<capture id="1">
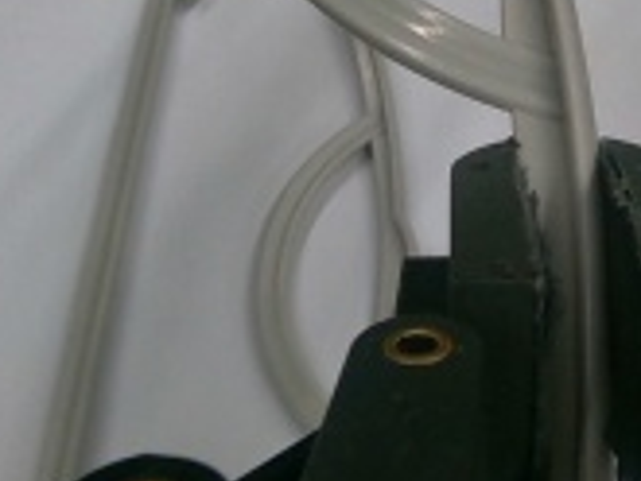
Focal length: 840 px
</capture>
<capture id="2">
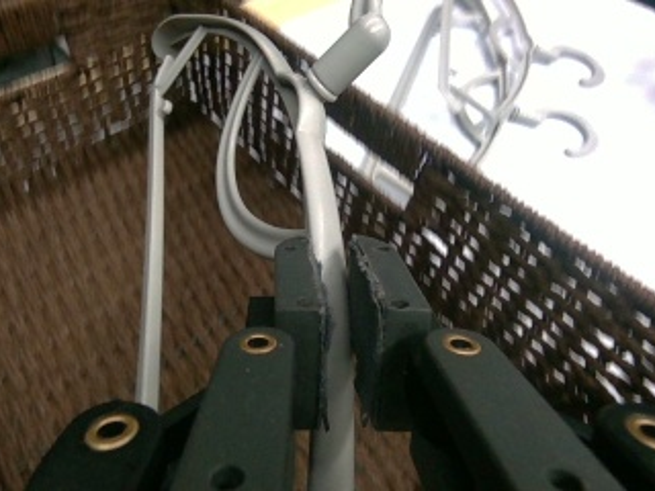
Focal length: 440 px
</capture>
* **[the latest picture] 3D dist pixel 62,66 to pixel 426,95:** 323 mm
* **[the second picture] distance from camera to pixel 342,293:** 95 mm
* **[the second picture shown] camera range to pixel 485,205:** 211 mm
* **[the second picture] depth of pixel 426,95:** 448 mm
